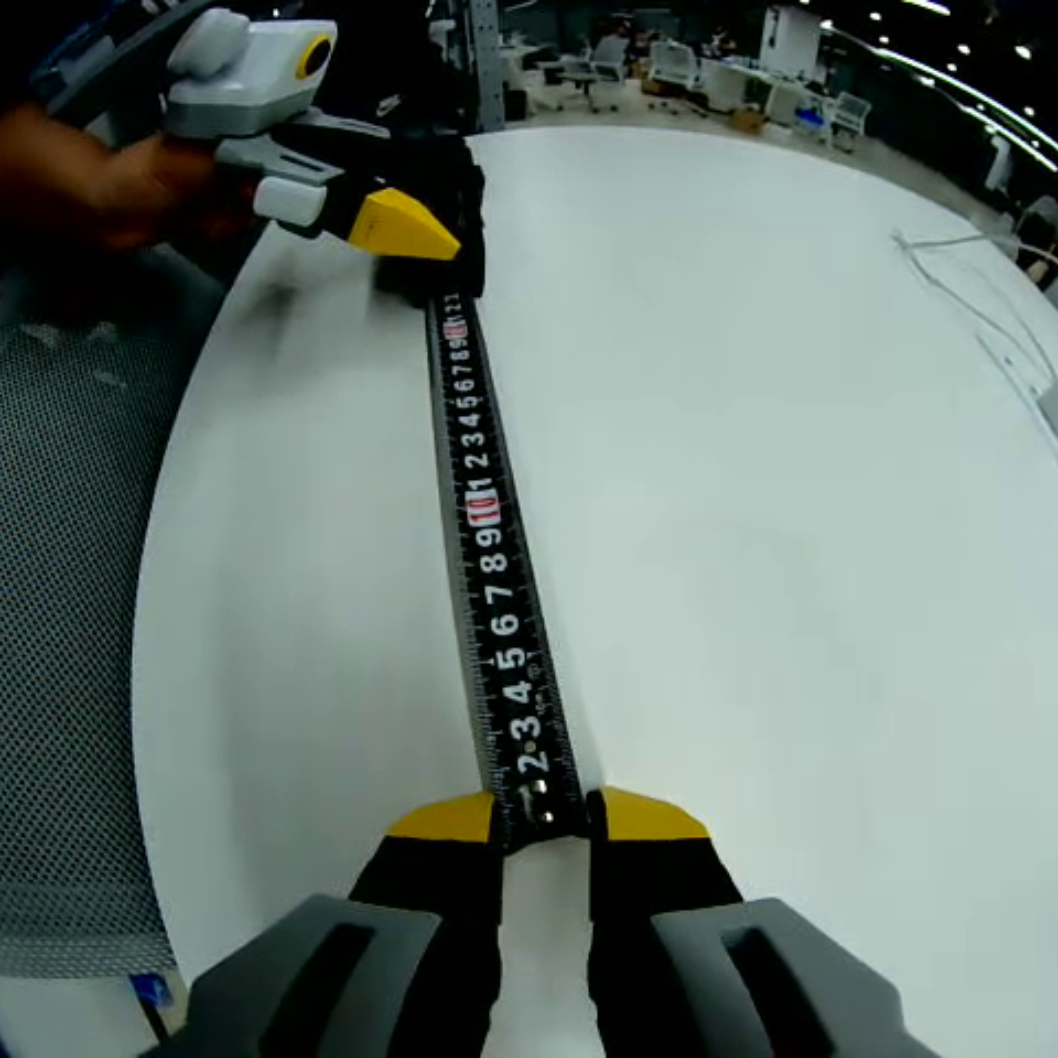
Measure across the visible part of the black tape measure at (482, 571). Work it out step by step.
Real size ≈ 2.3 cm
Opposite edges: (453, 578), (528, 561)
Apparent size = sqrt((528 - 453)^2 + (578 - 561)^2) = 77 px
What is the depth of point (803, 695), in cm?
13.3
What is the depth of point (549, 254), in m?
0.23
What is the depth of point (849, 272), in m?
0.24
